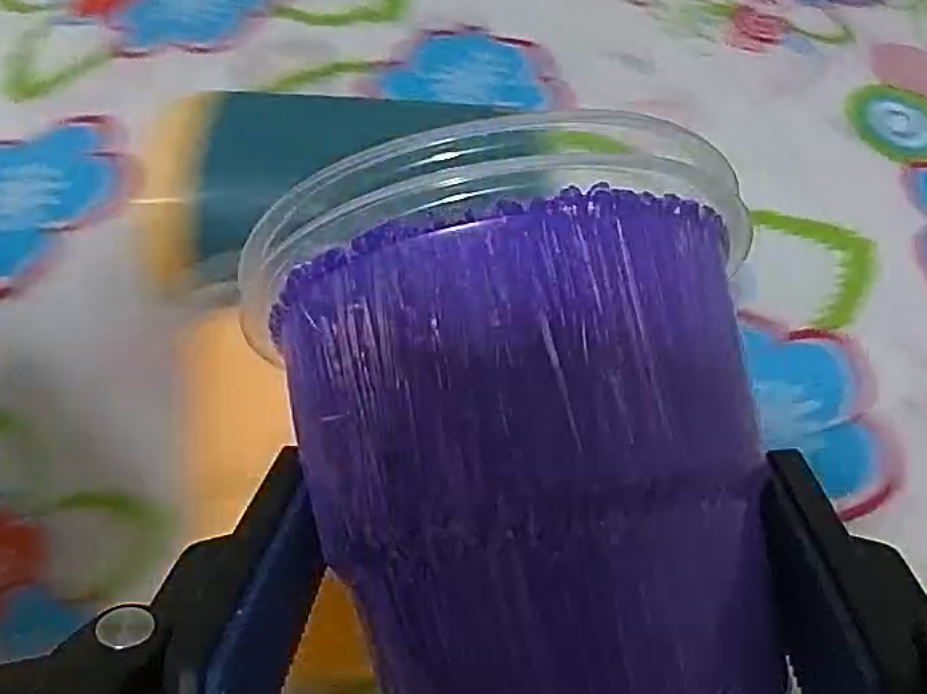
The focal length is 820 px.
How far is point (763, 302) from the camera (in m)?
0.260
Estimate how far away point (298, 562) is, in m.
0.097
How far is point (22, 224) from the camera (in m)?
0.249
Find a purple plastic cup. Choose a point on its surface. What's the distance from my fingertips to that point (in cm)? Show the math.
Where the fingertips would meet: at (546, 480), depth ≈ 12.9 cm
Purple plastic cup: at (532, 489), depth ≈ 8.5 cm
Ahead = object depth − fingertip depth = 8.5 − 12.9 = -4.4 cm
Right of the fingertips ≈ -0.2 cm
Down from the fingertips ≈ -1.2 cm
Total distance = √(ahead² + right² + down²) = √((-4.4)² + (-0.2)² + (-1.2)²) = 4.6 cm
